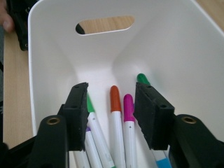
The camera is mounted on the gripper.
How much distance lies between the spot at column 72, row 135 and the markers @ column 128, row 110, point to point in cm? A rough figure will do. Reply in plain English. I'd say 17 cm.
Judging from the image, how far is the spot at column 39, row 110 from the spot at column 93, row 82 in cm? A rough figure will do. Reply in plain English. 17 cm
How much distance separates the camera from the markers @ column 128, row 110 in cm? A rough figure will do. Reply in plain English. That's 24 cm.
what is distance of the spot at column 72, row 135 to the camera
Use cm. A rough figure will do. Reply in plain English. 7 cm or so.
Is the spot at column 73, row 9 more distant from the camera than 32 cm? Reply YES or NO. NO
